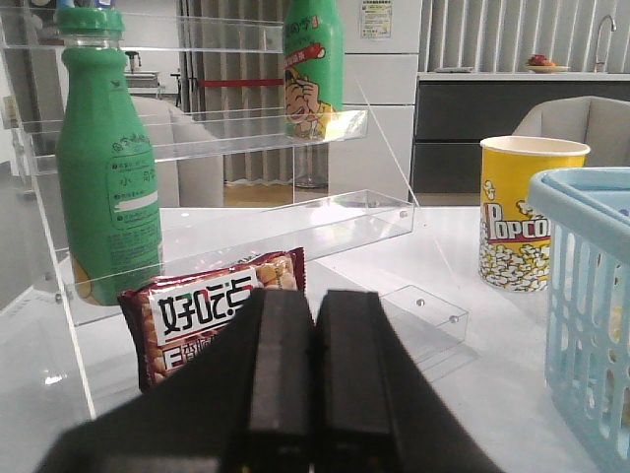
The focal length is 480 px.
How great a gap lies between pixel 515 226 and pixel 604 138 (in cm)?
123.4

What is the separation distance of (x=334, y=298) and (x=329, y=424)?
40mm

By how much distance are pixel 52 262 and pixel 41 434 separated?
147 millimetres

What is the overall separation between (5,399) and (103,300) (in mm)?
162

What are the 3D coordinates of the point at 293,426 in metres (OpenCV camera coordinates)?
(-0.003, 0.030, 0.069)

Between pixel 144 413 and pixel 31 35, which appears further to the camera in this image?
pixel 31 35

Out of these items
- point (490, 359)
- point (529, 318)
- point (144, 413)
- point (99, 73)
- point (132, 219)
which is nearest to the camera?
point (144, 413)

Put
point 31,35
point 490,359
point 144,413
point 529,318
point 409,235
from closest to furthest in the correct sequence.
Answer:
point 144,413, point 31,35, point 490,359, point 529,318, point 409,235

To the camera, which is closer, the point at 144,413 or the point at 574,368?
the point at 144,413

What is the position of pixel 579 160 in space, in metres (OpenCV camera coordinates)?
(0.292, -0.060, 0.539)

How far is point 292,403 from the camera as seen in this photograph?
73 mm

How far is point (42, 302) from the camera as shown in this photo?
568 mm

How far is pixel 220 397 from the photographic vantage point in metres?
0.069

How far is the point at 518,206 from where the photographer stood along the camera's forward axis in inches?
22.21

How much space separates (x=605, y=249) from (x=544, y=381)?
0.675 ft

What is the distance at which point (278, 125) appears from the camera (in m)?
0.486

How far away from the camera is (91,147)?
0.325 meters

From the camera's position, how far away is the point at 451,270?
664 mm

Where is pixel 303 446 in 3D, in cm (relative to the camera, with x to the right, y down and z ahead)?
(-0.2, 3.3, 6.8)

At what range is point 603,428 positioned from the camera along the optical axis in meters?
0.332

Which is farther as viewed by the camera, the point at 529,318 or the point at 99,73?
the point at 529,318

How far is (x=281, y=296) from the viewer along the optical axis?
10.8cm
